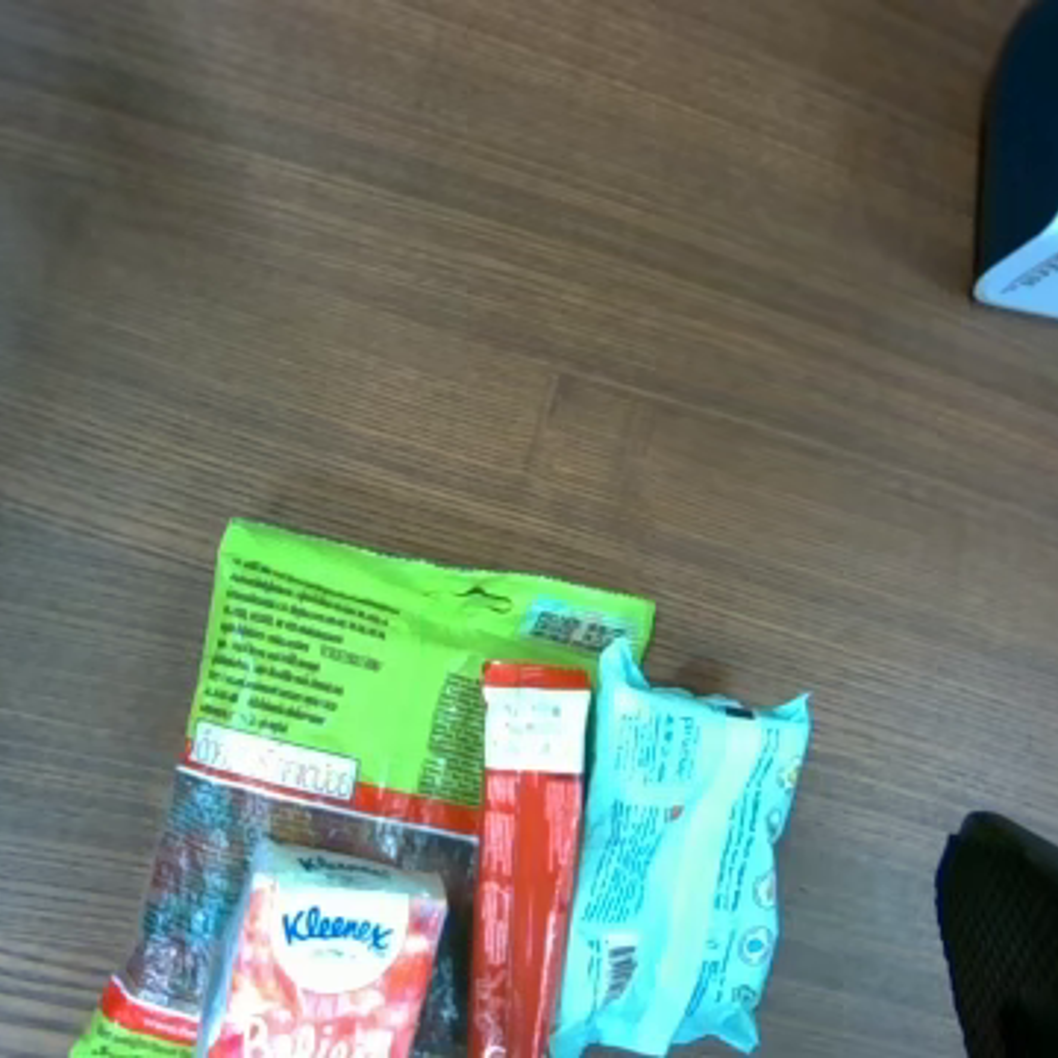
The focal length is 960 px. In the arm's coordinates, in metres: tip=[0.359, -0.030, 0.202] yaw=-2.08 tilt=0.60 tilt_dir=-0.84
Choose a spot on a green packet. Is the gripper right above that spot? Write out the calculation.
Green packet: at (354, 633)
Going straight down, the gripper lands at: (326, 713)
Offset right in the image ~ 0.007 m
Offset up in the image ~ 0.024 m
Image right, in the arm's axes = (cos(yaw), sin(yaw)) = (cos(-2.08), sin(-2.08)) = (-0.487, -0.873)
Image up, in the arm's axes = (-sin(yaw), cos(yaw)) = (0.873, -0.487)
Move = offset right * image right + offset up * image up = 0.007 * (-0.487, -0.873) + 0.024 * (0.873, -0.487) = (0.018, -0.018) m
Goal = tip + move = (0.359, -0.030) + (0.018, -0.018) = (0.377, -0.048) m
Distance to move = sqrt(0.018**2 + (-0.018)**2) = 0.025 m
Lined up (within 0.02 m)? 0.025 >= 0.02, so no
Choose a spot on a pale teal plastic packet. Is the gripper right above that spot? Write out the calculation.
Pale teal plastic packet: at (697, 759)
Going straight down, the gripper lands at: (326, 713)
Offset right in the image ~ 0.111 m
Offset up in the image ~ -0.014 m
Image right, in the arm's axes = (cos(yaw), sin(yaw)) = (cos(-2.08), sin(-2.08)) = (-0.487, -0.873)
Image up, in the arm's axes = (-sin(yaw), cos(yaw)) = (0.873, -0.487)
Move = offset right * image right + offset up * image up = 0.111 * (-0.487, -0.873) + (-0.014) * (0.873, -0.487) = (-0.066, -0.090) m
Goal = tip + move = (0.359, -0.030) + (-0.066, -0.090) = (0.293, -0.120) m
Distance to move = sqrt((-0.066)**2 + (-0.090)**2) = 0.112 m
Lined up (within 0.02 m)? 0.112 >= 0.02, so no
